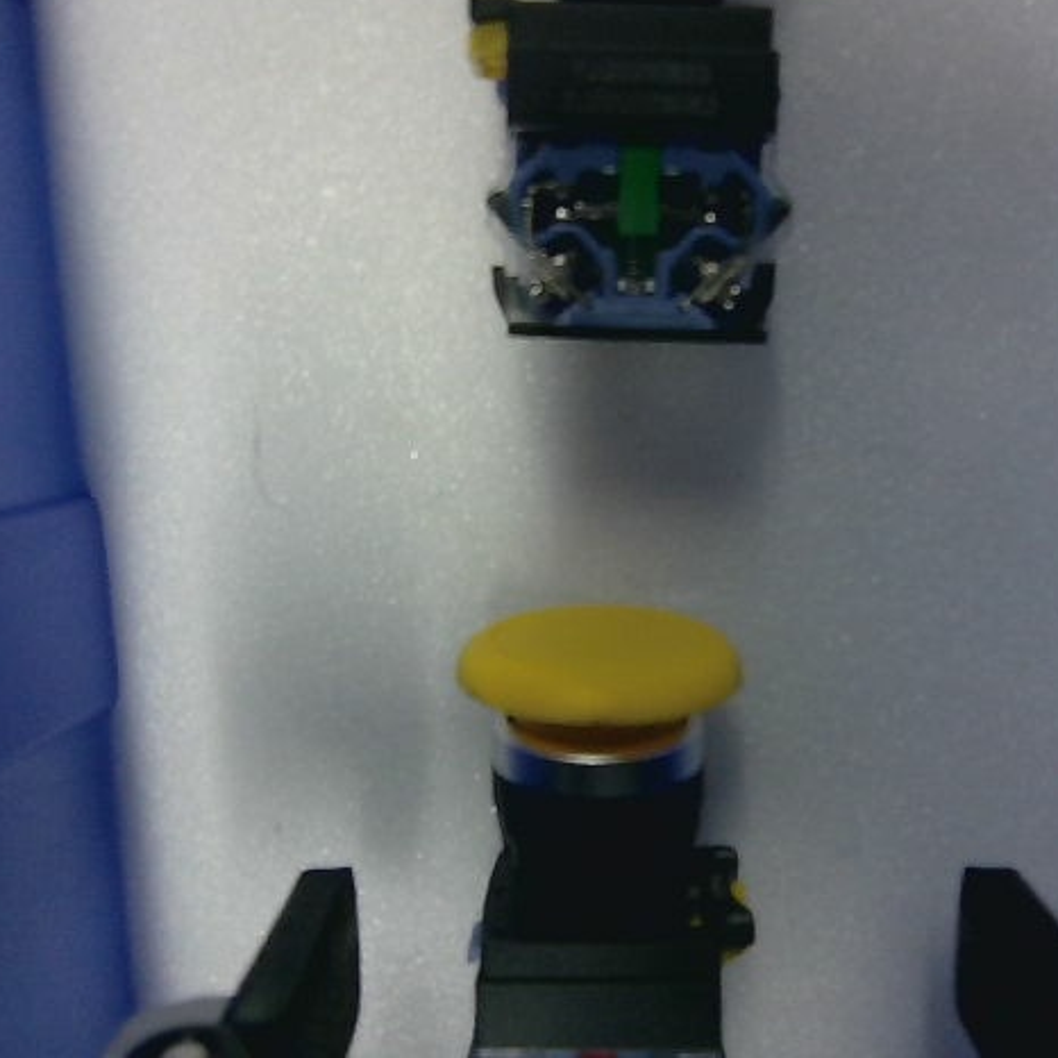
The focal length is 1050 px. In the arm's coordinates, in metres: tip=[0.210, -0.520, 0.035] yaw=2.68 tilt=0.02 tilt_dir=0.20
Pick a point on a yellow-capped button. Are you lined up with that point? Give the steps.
Yellow-capped button: pixel (559, 666)
Going straight down, the gripper lands at: (668, 893)
Offset right in the image: about -0.016 m
Offset up in the image: about 0.037 m
Image right, in the arm's axes = (cos(yaw), sin(yaw)) = (cos(2.68), sin(2.68)) = (-0.895, 0.445)
Image up, in the arm's axes = (-sin(yaw), cos(yaw)) = (-0.445, -0.895)
Move = offset right * image right + offset up * image up = -0.016 * (-0.895, 0.445) + 0.037 * (-0.445, -0.895) = (-0.002, -0.040) m
New position = tip + move = (0.210, -0.520) + (-0.002, -0.040) = (0.208, -0.560) m
Length of the move = sqrt((-0.002)^2 + (-0.040)^2) = 0.040 m
Lined up (within 0.02 m)? 0.040 >= 0.02, so no
